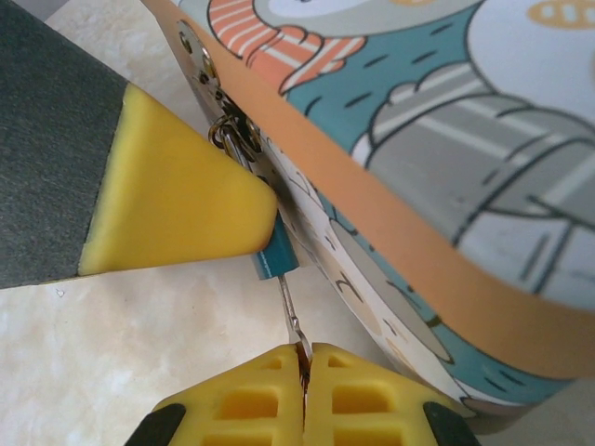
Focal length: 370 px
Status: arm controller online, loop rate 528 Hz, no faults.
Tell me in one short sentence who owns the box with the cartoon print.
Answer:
I can't tell from the photo who owns the box.
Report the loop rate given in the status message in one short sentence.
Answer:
The loop rate is 528 Hz.
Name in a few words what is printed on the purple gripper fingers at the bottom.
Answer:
Those fingers are yellow, not purple, with no print visible.
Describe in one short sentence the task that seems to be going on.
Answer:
A key appears to be being used in a small padlock on a decorated box.
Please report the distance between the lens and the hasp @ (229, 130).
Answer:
9.7 cm
